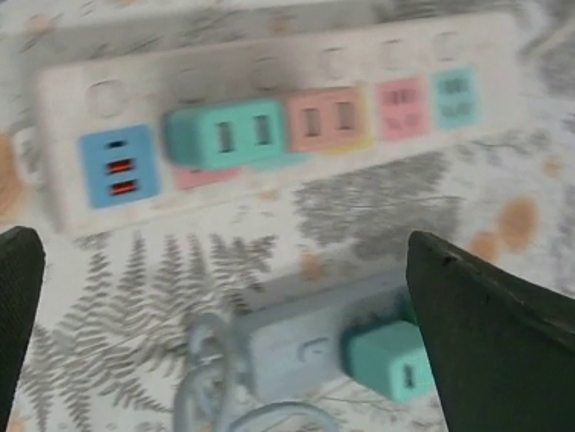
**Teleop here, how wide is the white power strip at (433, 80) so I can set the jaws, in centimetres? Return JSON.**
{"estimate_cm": 7.5}

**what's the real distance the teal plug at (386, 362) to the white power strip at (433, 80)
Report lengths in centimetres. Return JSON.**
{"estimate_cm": 16.4}

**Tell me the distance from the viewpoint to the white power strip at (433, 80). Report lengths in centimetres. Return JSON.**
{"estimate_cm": 35.2}

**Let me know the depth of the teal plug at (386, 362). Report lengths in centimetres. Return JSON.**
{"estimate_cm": 29.8}

